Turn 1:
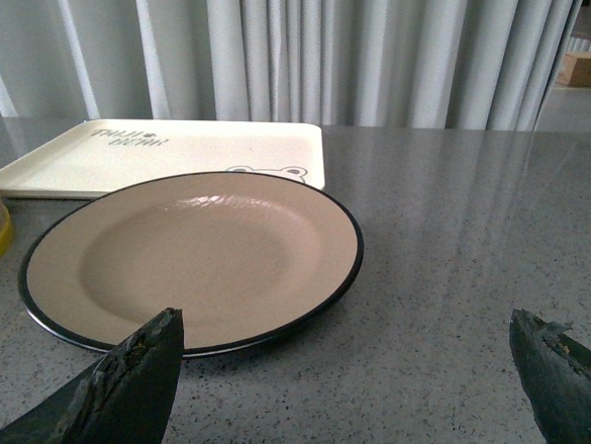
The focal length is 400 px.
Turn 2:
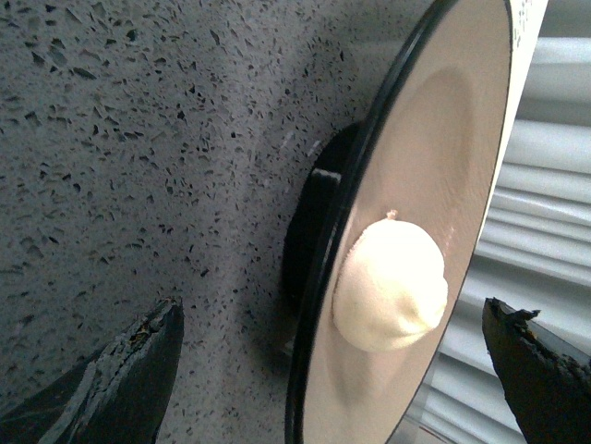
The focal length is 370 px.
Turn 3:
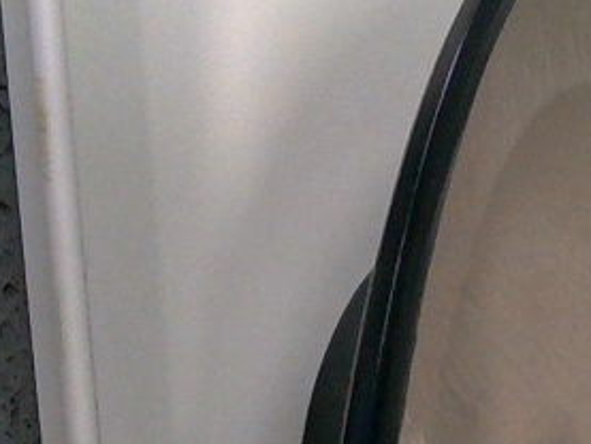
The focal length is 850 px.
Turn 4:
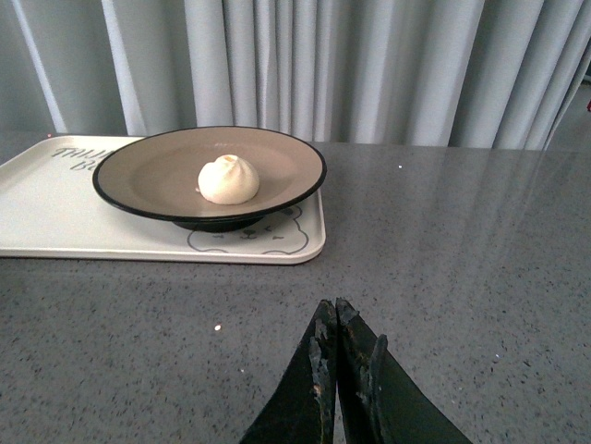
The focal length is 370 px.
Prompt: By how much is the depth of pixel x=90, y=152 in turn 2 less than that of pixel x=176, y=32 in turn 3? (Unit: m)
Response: 0.046 m.

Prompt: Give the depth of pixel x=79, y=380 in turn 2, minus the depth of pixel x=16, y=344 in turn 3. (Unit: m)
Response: -0.039 m.

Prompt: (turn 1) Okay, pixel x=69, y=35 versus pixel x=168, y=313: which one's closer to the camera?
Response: Pixel x=168, y=313.

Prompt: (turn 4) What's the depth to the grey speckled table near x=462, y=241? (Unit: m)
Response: 0.365 m.

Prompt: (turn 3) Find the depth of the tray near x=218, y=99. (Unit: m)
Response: 0.135 m.

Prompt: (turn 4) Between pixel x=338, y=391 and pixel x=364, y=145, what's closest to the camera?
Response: Pixel x=338, y=391.

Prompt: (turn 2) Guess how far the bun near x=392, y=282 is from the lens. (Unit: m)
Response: 0.137 m.

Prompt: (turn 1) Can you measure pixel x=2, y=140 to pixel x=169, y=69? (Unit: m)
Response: 0.282 m.

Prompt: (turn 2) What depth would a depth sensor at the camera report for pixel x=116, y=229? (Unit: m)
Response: 0.092 m.

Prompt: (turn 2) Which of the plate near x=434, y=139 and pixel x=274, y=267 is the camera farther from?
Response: The plate near x=434, y=139.

